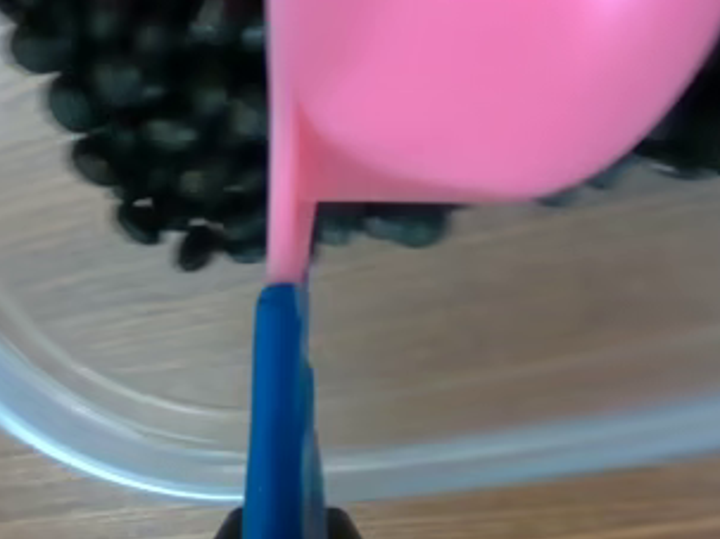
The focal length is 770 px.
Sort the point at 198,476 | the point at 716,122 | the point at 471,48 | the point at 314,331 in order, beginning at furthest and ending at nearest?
the point at 198,476, the point at 314,331, the point at 716,122, the point at 471,48

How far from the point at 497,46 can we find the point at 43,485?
0.189 metres

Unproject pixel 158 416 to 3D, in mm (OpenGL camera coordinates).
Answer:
(-53, -38, -198)

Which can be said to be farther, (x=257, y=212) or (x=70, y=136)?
(x=70, y=136)

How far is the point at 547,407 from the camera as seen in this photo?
0.606 ft

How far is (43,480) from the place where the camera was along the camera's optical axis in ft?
0.705

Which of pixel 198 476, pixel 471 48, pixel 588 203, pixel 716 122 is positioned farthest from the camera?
pixel 198 476

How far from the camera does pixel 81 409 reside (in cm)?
19.9

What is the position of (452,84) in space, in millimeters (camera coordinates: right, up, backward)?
(10, 21, -89)

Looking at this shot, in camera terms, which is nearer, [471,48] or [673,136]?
[471,48]

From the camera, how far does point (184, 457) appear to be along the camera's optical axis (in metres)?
0.204

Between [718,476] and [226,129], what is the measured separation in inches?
5.79

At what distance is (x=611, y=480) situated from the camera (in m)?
0.195

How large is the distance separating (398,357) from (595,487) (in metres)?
0.062

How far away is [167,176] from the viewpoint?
12.0 centimetres

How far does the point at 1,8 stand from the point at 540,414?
143mm

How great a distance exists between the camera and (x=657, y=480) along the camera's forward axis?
194 mm

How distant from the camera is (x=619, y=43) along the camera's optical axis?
8.8 cm

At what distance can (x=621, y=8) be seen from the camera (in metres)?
0.086

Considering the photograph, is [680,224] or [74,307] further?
[74,307]

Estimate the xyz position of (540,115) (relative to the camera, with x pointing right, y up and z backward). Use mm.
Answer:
(21, 18, -91)

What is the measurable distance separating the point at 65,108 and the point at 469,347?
0.344ft

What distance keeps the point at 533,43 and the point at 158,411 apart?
0.476 ft
